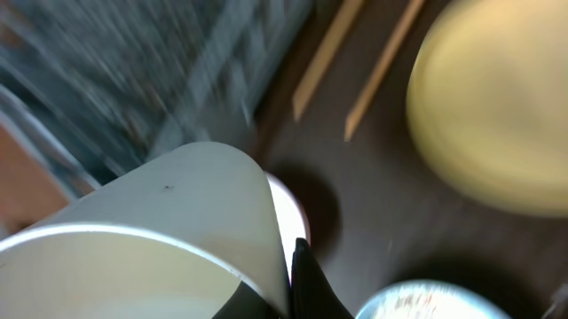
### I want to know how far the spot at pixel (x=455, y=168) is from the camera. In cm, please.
About 24.1 centimetres.

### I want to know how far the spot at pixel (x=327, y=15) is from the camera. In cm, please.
About 31.2 centimetres.

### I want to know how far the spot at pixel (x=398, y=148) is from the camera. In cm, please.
About 26.7 centimetres.

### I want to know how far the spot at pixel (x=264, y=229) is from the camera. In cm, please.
About 8.5 centimetres.

